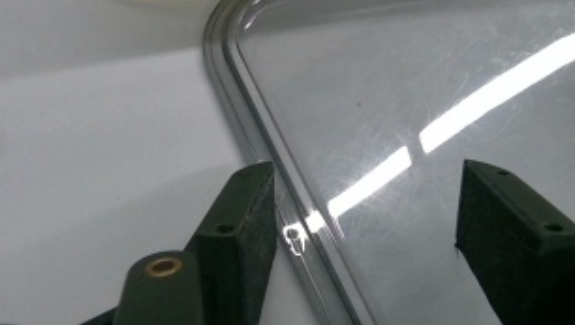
what depth is the spot at pixel x=31, y=68 at
Answer:
Approx. 123 millimetres
The spot at pixel x=380, y=294 — depth?
Answer:
Approx. 106 millimetres
Tell me how far into the scene the spot at pixel x=203, y=177 sits, measured from the camera.
Answer:
Approx. 115 millimetres
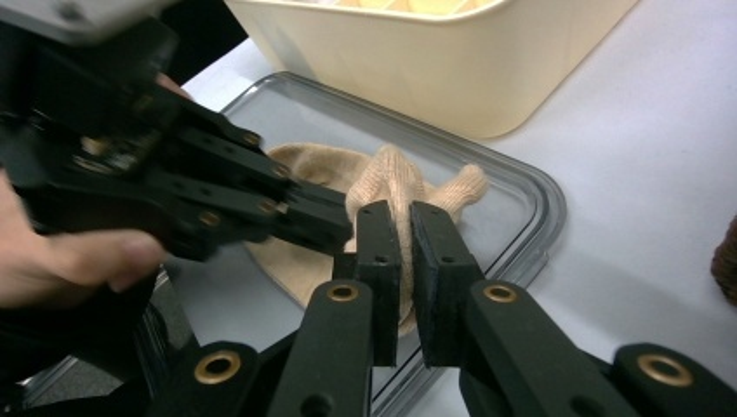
what depth is the spot at pixel x=176, y=240 at
Answer:
Approx. 138 millimetres
The spot at pixel x=635, y=141 — depth?
Answer:
Approx. 172 millimetres
Tell me how far into the scene the spot at pixel x=291, y=315 sits, measured from the camera.
Answer:
Approx. 184 millimetres
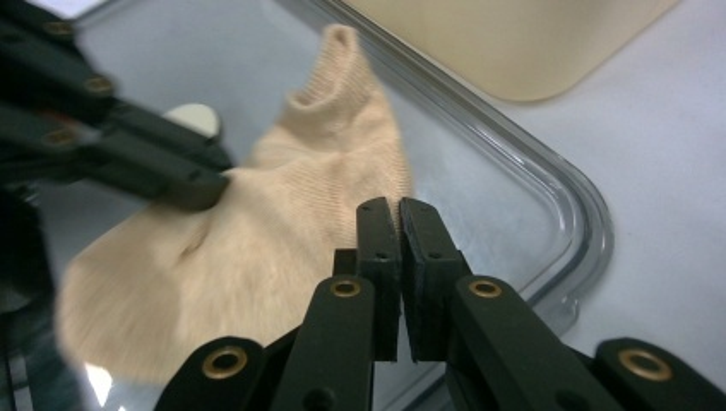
what depth is the spot at pixel x=663, y=41 at
Answer:
Approx. 148 millimetres
The spot at pixel x=194, y=211 — depth?
Answer:
Approx. 116 millimetres
Tell me how far into the scene the spot at pixel x=576, y=91 sits, measured from the camera.
Answer:
Approx. 144 millimetres
